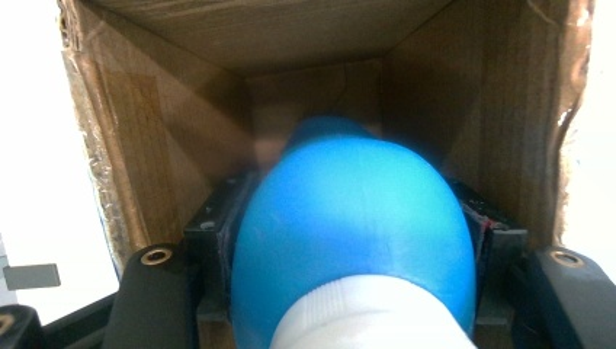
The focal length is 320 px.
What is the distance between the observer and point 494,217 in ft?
0.252

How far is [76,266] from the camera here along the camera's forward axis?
10.52 inches

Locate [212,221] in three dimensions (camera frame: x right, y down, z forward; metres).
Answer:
(-0.023, 0.011, 0.075)

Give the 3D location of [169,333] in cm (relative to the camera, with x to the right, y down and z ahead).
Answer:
(-2.2, 2.5, 5.0)

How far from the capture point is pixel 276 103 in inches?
8.86

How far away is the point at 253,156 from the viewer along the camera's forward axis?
0.223 m

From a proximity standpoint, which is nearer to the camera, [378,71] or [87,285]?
[378,71]

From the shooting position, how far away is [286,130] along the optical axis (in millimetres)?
228

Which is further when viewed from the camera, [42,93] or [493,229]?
[42,93]

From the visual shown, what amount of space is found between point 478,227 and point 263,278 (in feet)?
0.173

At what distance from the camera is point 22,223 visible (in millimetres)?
261

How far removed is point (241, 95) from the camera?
20.8 cm

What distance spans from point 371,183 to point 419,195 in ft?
0.037

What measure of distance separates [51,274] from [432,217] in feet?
1.075

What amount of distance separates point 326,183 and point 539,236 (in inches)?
1.99

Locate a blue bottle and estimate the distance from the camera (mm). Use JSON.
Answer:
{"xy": [349, 233], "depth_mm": 64}

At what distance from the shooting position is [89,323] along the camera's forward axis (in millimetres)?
65

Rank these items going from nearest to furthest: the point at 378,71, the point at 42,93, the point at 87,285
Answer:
1. the point at 378,71
2. the point at 42,93
3. the point at 87,285
